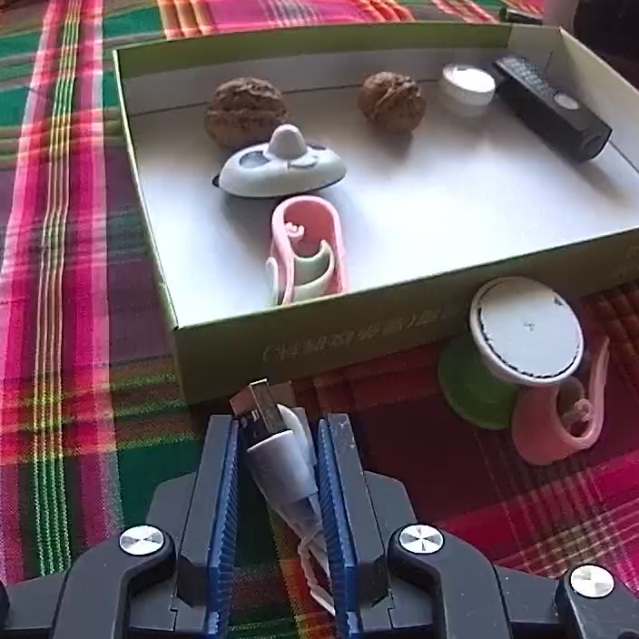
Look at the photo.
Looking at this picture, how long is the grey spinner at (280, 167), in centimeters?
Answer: 4.1 cm
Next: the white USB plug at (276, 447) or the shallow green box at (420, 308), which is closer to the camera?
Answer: the white USB plug
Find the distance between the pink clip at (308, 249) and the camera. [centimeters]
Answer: 17.3 cm
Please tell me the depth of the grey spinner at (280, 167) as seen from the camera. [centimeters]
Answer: 18.2 cm
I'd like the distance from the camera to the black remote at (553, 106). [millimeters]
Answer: 229 mm
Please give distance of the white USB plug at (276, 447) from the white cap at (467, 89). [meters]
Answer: 0.194 m
